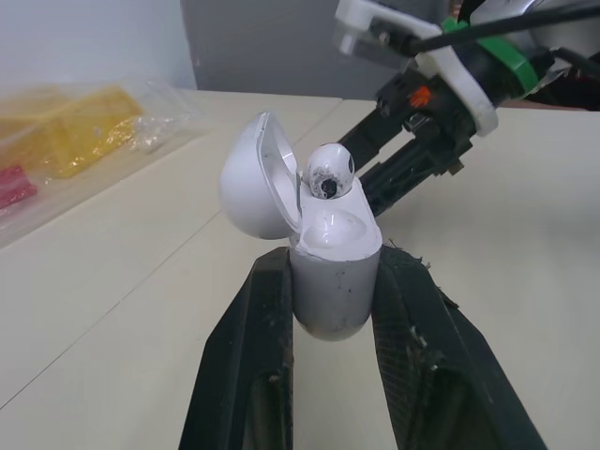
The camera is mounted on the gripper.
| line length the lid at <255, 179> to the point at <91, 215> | 355 mm. |
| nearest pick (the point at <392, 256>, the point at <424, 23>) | The point at <392, 256>. |
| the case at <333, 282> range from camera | 78 mm. |
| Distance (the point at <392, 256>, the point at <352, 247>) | 11 mm. |
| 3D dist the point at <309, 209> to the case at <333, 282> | 18 mm. |
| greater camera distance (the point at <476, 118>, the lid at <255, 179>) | The point at <476, 118>. |
